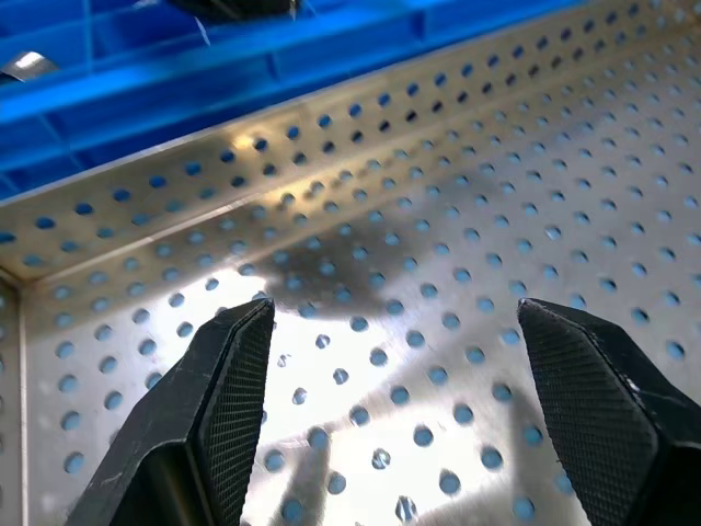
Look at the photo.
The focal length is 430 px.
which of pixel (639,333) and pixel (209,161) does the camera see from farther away pixel (209,161)
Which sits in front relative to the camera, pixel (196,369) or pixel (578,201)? pixel (196,369)
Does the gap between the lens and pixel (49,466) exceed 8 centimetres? yep
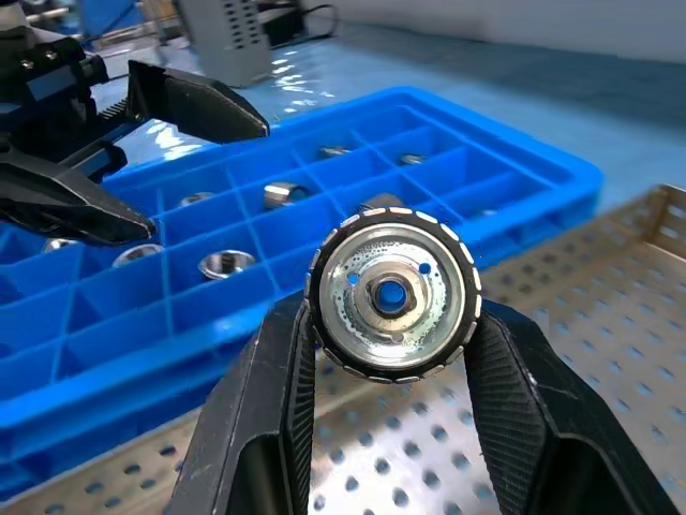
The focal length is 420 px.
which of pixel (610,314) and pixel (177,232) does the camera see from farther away pixel (177,232)
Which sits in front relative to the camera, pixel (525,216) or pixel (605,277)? pixel (525,216)
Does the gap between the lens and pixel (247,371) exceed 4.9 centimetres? yep
